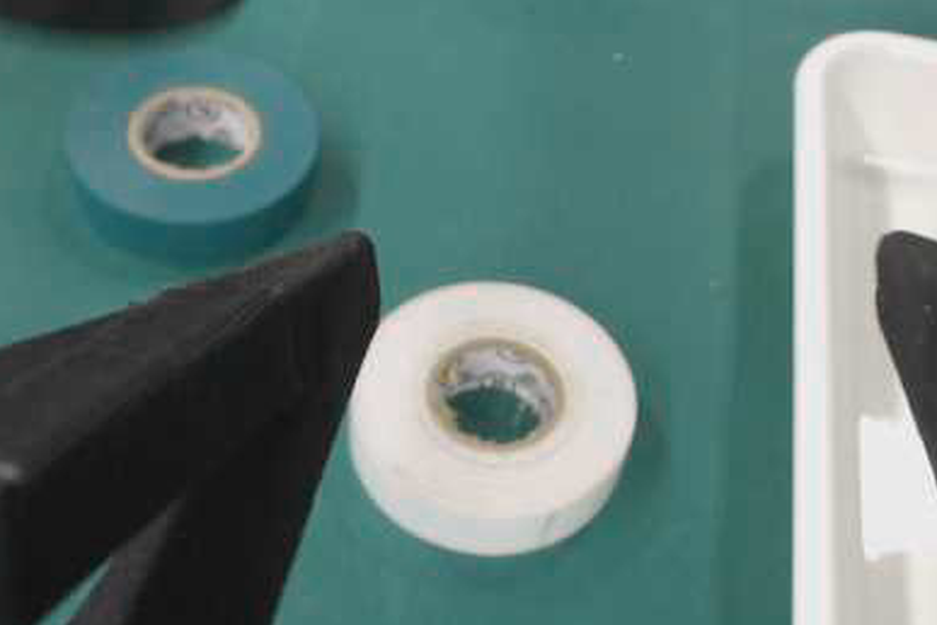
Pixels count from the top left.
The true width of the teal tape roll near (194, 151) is 0.068 metres.
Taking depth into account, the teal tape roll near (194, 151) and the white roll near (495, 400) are 0.123 metres apart.
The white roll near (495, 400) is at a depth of 0.427 metres.
